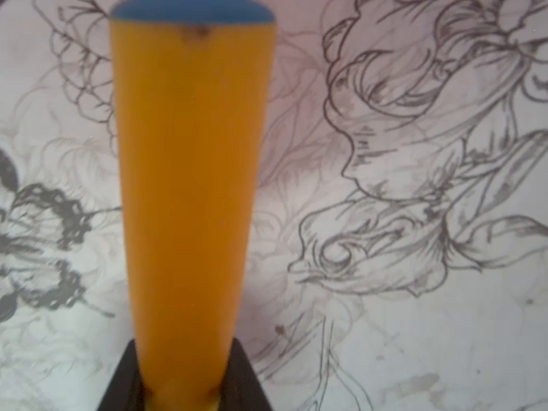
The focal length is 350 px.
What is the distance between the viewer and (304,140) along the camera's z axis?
11.6 centimetres

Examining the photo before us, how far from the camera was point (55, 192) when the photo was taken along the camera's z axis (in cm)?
11.0

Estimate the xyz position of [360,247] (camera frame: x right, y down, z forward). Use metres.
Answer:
(0.027, 0.013, 0.136)

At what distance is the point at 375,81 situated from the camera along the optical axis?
0.111 meters

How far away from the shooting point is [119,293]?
5.18 inches

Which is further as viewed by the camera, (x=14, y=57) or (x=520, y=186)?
(x=520, y=186)

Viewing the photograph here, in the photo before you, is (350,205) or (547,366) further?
(547,366)

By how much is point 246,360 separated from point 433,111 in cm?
8.6

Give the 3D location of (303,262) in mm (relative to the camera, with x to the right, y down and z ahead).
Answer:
(9, 18, 136)

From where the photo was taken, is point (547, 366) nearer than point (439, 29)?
No

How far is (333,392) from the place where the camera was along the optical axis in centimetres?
16.5

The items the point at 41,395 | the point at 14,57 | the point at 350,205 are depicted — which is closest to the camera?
the point at 14,57

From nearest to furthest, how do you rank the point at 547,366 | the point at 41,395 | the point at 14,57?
the point at 14,57
the point at 41,395
the point at 547,366

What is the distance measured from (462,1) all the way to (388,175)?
0.049 m

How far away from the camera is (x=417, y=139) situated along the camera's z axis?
12.2 centimetres

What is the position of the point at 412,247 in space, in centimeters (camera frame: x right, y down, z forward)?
(4.4, 1.2, 13.9)

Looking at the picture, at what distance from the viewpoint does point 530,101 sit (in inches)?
4.78

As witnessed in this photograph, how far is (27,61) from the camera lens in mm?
90

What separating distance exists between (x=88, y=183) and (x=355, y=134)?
8.8 centimetres

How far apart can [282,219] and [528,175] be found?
0.245ft

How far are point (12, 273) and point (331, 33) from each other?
0.452 ft

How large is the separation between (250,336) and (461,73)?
109 millimetres

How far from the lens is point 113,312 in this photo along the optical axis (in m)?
0.135
